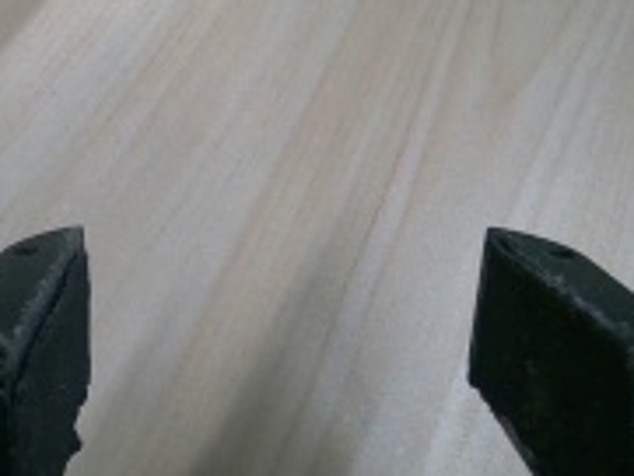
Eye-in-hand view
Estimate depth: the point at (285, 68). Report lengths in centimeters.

Estimated at 15.8 cm.

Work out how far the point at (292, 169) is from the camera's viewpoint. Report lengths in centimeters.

Its depth is about 14.9 cm.

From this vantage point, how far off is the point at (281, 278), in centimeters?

14.0 cm, roughly.

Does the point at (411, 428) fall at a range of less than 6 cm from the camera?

No

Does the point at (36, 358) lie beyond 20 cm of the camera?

No

